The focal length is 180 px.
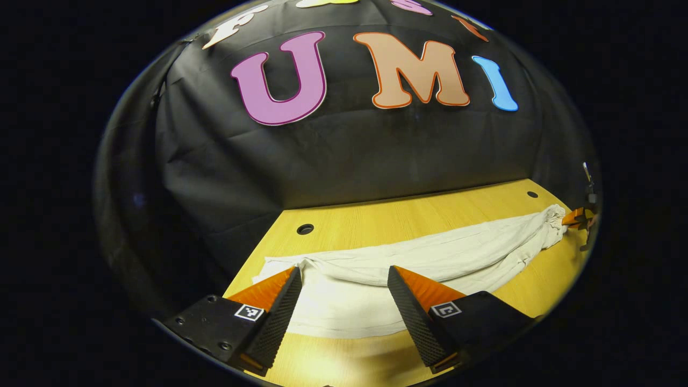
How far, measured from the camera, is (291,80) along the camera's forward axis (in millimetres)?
334

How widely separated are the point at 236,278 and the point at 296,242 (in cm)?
20.8

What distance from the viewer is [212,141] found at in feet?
1.35

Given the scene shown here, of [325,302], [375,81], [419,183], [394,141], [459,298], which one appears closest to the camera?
[459,298]

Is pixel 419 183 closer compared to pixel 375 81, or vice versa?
pixel 375 81

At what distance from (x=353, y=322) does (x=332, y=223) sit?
13.19 inches

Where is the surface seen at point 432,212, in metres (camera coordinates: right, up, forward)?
(0.258, -0.048, 0.456)

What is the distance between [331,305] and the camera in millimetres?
245

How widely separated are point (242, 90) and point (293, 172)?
338 mm

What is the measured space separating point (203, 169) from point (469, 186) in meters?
0.96

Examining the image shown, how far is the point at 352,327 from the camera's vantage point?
19.3 cm

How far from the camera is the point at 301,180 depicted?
0.53 metres

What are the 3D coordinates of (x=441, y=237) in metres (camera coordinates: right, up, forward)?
(0.224, -0.103, 0.345)

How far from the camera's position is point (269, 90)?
34.4 cm

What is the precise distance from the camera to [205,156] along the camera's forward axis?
427 millimetres

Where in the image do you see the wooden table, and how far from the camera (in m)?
(376, 217), 0.491 m

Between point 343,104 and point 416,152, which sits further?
point 416,152

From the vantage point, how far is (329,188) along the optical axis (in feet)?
1.79
